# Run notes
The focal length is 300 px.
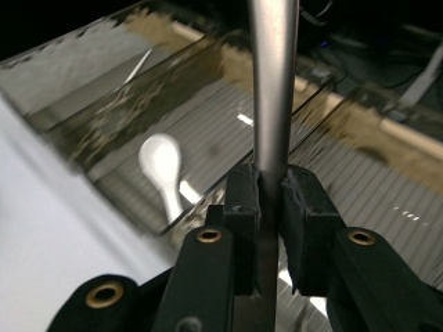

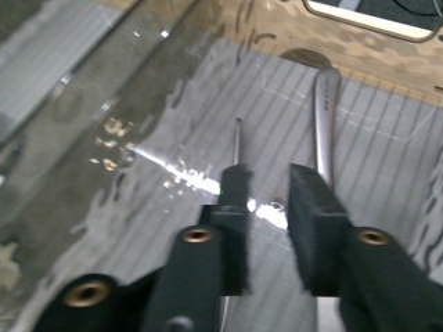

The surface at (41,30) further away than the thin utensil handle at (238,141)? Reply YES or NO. YES.
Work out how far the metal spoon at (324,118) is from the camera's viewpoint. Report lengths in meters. About 0.198 metres.
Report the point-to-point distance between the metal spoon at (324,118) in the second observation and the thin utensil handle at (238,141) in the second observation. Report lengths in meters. About 0.060 metres.
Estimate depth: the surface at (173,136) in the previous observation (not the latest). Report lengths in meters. About 0.389 metres.
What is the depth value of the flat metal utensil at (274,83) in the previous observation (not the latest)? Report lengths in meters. About 0.082 metres.
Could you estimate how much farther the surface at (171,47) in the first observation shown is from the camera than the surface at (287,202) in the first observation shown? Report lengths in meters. About 0.425 metres.
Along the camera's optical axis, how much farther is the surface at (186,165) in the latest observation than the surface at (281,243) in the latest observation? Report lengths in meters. About 0.028 metres.
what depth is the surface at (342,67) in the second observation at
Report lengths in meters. About 0.215 metres.
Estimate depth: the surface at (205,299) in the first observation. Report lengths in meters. About 0.050 metres.
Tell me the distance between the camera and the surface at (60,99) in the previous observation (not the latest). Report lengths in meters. About 0.451 metres.
